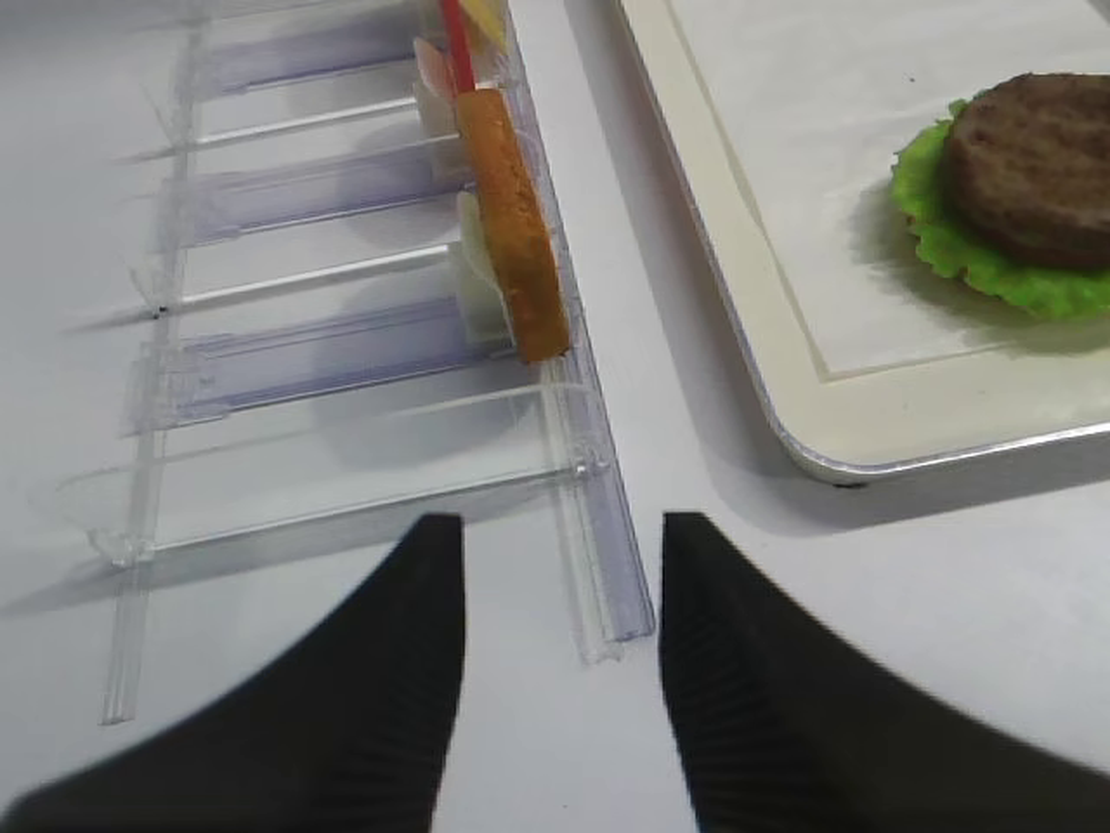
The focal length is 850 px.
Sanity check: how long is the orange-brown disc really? about 95 millimeters
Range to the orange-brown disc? about 263 millimeters
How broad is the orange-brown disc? about 20 millimeters
